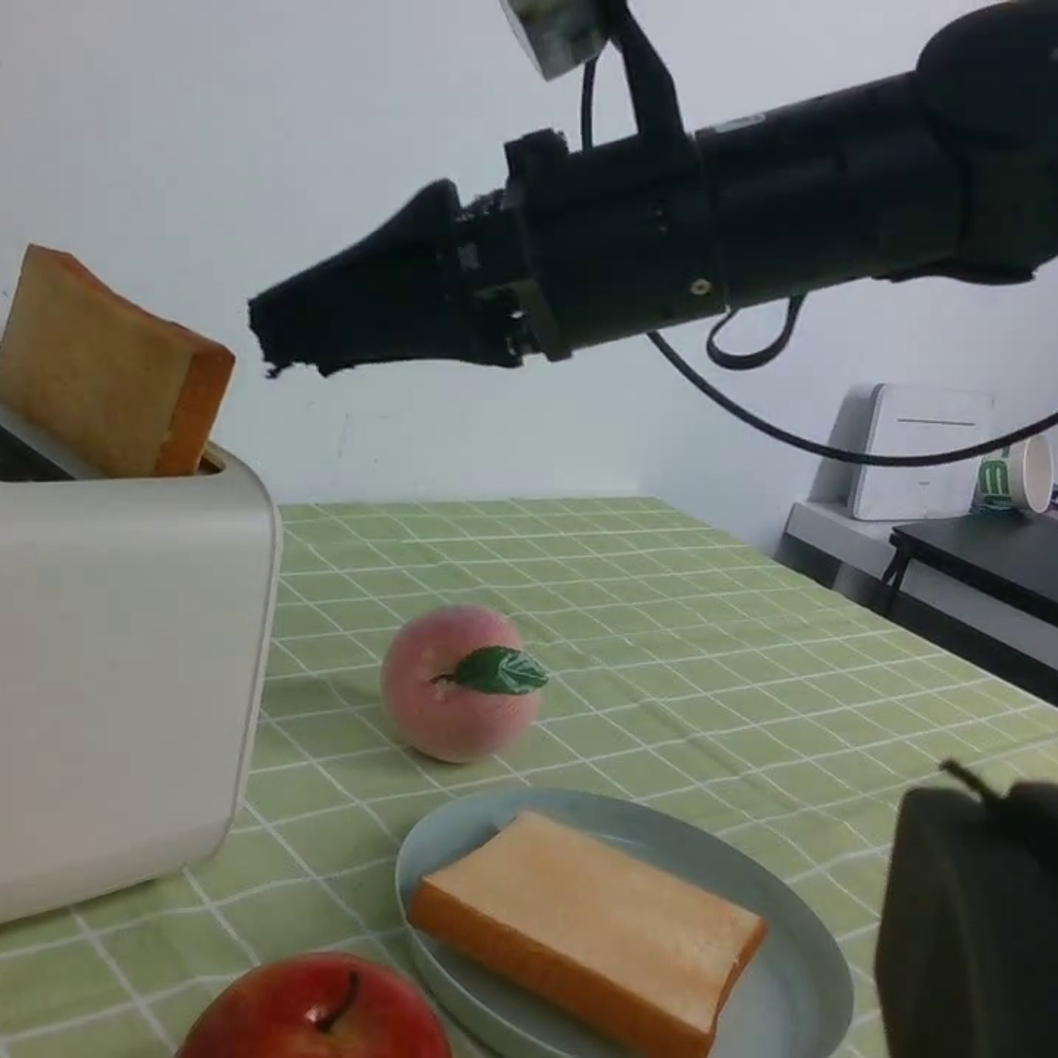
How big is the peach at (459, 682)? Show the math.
Actual size: about 7.6 cm
Opposite edges: (416, 615), (501, 748)
Size in the image = sqrt((501 - 416)^2 + (748 - 615)^2) = 158 px
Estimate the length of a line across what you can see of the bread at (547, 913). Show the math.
Actual size: about 11.2 cm
Opposite edges: (448, 866), (726, 998)
Size in the image = sqrt((726 - 448)^2 + (998 - 866)^2) = 308 px
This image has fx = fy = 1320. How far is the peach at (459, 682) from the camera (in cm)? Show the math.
Distance from the camera = focal length * actual size / size in the image = 1320 * 7.6 / 158 = 63.5 cm
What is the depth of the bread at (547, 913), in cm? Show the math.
Distance from the camera = focal length * actual size / size in the image = 1320 * 11.2 / 308 = 48.0 cm
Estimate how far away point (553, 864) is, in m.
0.527
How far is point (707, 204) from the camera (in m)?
0.392
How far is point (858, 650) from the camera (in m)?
0.958
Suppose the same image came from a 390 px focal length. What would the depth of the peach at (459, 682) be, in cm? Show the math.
Distance from the camera = focal length * actual size / size in the image = 390 * 7.6 / 158 = 18.8 cm
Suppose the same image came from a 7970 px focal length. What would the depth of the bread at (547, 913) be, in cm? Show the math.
Distance from the camera = focal length * actual size / size in the image = 7970 * 11.2 / 308 = 289.8 cm
